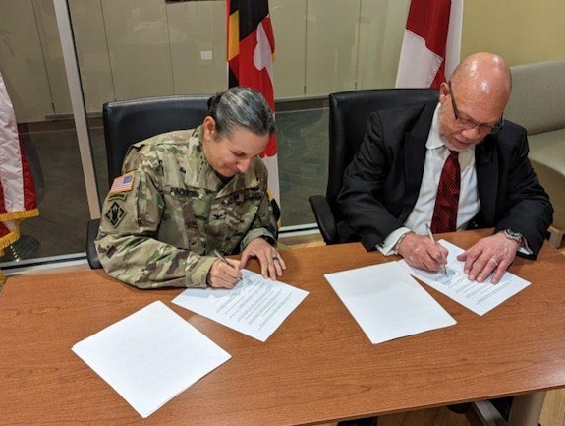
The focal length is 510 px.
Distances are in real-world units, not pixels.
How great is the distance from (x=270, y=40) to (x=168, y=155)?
1141mm

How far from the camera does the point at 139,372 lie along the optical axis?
1.03 m

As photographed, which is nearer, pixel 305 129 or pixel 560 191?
pixel 560 191

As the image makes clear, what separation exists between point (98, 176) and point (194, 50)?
873mm

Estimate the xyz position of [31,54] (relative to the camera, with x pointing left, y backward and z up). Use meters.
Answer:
(1.19, -2.36, 0.75)

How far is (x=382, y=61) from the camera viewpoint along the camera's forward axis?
9.84 ft

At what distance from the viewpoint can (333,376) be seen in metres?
1.05

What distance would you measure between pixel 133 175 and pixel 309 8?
191 centimetres

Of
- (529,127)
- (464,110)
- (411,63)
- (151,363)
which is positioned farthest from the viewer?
(529,127)

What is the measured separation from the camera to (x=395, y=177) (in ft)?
5.50

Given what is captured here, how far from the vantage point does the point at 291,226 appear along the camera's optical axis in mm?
3004

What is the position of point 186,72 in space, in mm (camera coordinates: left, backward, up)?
(550, -2854, 803)

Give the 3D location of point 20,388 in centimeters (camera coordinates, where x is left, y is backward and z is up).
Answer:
(51, -99, -34)

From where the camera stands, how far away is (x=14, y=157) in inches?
82.7

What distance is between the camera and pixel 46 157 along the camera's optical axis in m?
2.67

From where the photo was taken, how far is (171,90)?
2868 millimetres

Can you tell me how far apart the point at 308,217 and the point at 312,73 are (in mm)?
891

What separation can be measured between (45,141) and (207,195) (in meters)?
1.56

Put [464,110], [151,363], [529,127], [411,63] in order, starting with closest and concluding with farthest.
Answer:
[151,363] < [464,110] < [411,63] < [529,127]

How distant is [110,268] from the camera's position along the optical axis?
1.29m

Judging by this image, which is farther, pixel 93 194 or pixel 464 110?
pixel 93 194

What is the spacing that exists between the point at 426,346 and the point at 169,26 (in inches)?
88.3

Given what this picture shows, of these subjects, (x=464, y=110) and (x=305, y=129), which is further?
(x=305, y=129)
